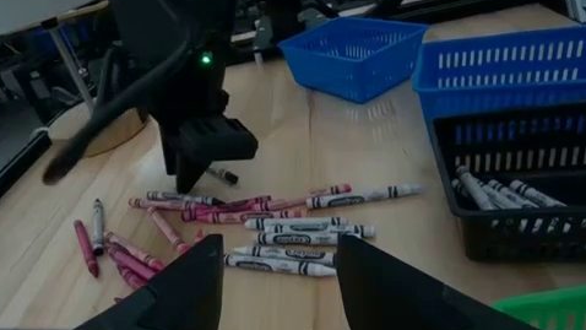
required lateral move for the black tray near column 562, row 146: right
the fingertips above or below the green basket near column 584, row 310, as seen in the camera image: above
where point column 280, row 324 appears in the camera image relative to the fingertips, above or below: below
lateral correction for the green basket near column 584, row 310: right
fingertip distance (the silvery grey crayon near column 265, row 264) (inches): 7
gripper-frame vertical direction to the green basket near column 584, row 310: down
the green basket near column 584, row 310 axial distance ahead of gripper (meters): 0.04
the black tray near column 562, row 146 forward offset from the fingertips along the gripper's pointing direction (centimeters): 18
